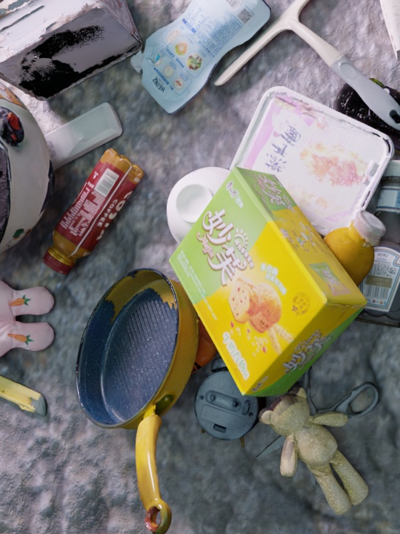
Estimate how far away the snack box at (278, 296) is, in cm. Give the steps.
Opposite edges: (204, 207), (315, 361)
Actual size ≈ 21.2 cm
Apparent size = √((315 − 204)² + (361 − 207)²) = 190 px
Focal length ≈ 680 px
Depth = focal length × actual size / apparent size = 680 × 21.2 / 190 = 75.9 cm
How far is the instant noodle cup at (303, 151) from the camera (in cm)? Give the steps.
Opposite edges: (245, 131), (374, 194)
Actual size ≈ 17.4 cm
Apparent size = √((374 − 245)² + (194 − 131)²) = 144 px
Depth = focal length × actual size / apparent size = 680 × 17.4 / 144 = 82.2 cm
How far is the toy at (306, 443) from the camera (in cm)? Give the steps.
Opposite edges: (292, 388), (342, 514)
Actual size ≈ 15.9 cm
Apparent size = √((342 − 292)² + (514 − 388)²) = 136 px
Depth = focal length × actual size / apparent size = 680 × 15.9 / 136 = 79.5 cm
